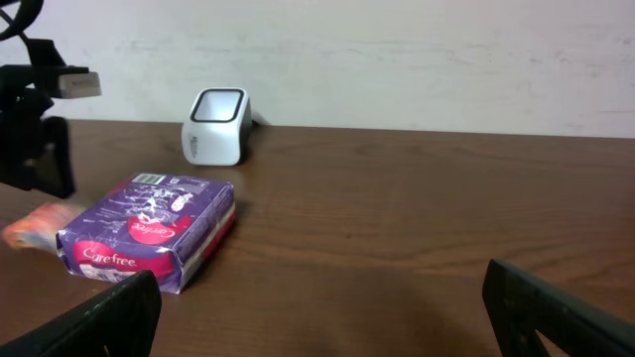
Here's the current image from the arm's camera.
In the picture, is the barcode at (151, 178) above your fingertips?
yes

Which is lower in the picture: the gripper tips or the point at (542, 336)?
the point at (542, 336)

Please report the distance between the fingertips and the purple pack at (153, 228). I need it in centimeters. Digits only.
23.4

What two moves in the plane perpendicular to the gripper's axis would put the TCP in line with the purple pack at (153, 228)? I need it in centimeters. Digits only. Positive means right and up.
[-14.2, -8.6]

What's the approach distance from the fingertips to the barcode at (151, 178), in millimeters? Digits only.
244

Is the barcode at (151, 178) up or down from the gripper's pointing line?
down

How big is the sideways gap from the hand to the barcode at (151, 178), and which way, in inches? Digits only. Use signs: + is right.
-7.1

